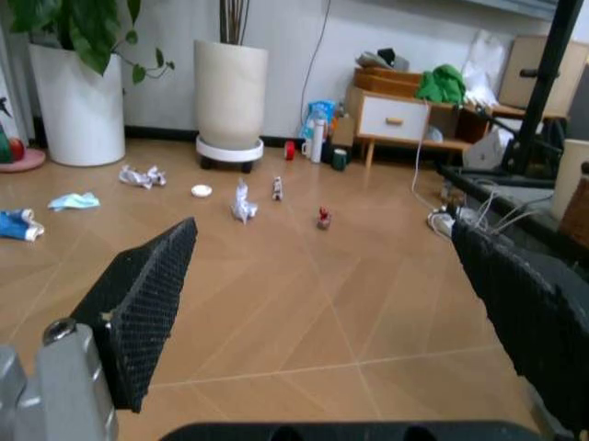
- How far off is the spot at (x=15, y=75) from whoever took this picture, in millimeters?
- Around 1384 mm
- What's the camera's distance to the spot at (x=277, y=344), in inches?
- Around 29.0 in
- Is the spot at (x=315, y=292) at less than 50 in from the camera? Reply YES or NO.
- YES
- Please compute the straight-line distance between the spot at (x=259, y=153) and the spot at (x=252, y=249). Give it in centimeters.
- Around 70.4 cm
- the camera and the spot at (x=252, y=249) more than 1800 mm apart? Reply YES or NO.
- NO
